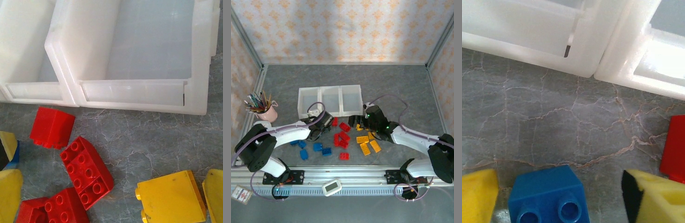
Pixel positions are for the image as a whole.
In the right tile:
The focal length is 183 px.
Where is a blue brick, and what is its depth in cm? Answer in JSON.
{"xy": [549, 195], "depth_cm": 7.7}
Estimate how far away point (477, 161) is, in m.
0.109
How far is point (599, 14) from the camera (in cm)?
6.8
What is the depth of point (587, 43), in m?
0.076
